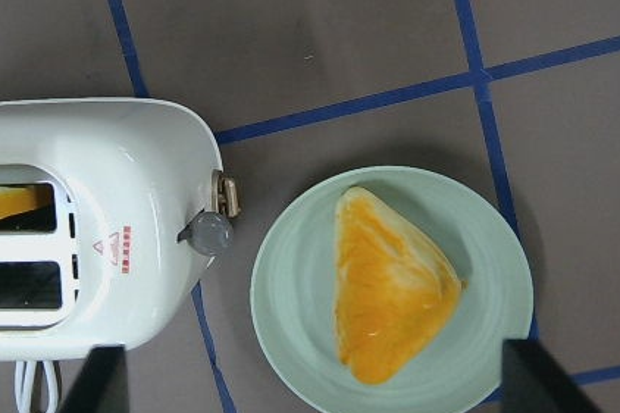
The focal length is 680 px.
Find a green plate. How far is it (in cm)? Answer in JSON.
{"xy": [448, 379], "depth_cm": 50.9}
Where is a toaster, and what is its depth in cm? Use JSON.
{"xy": [78, 274], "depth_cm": 35.4}
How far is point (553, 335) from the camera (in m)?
0.503
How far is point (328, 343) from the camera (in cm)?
51.9
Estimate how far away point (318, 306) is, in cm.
51.6
